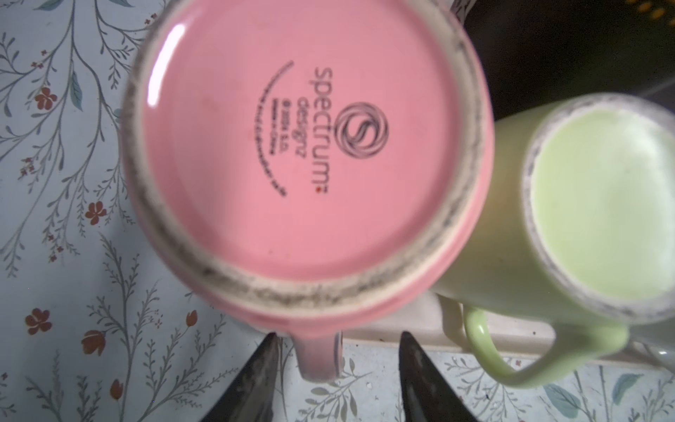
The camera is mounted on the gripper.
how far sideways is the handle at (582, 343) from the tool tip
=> 7.6 cm to the right
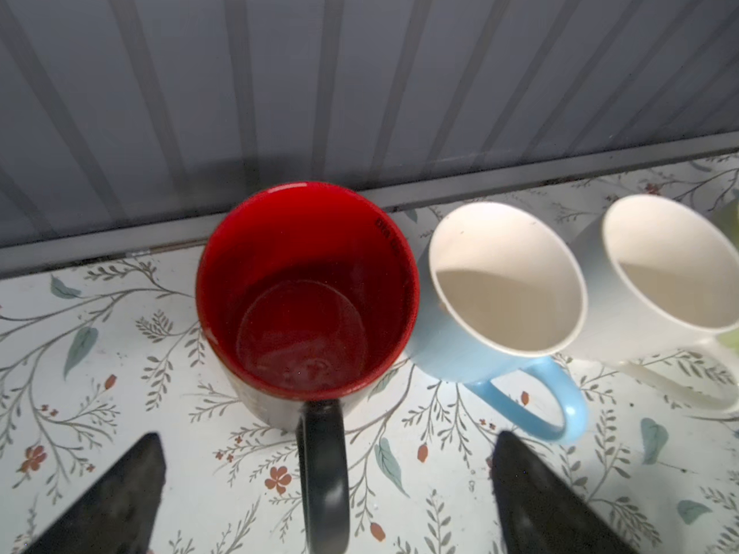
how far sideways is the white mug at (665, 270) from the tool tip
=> 21.9 cm to the right
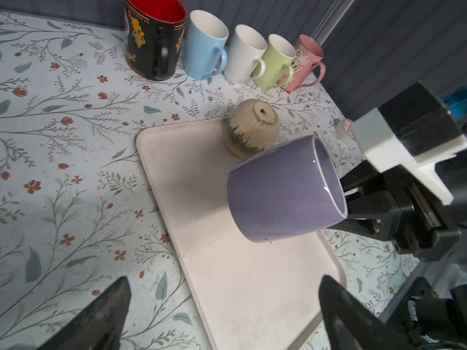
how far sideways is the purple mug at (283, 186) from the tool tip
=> 4.6 cm to the right
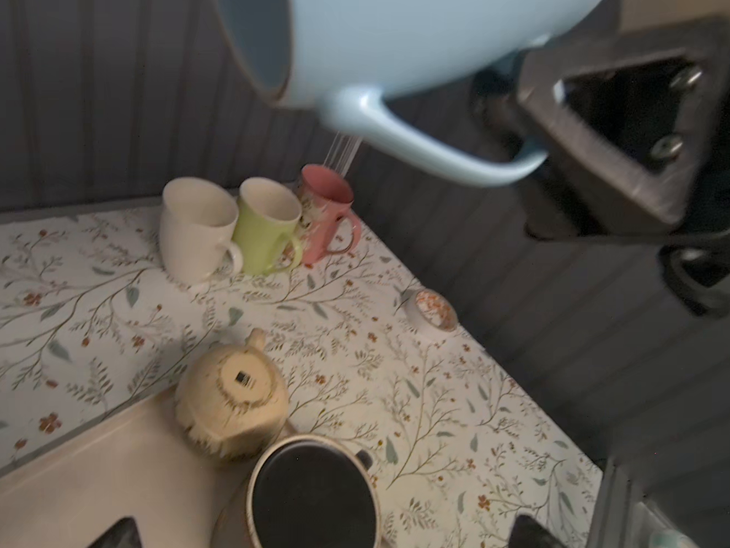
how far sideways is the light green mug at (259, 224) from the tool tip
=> 7.8 cm to the left
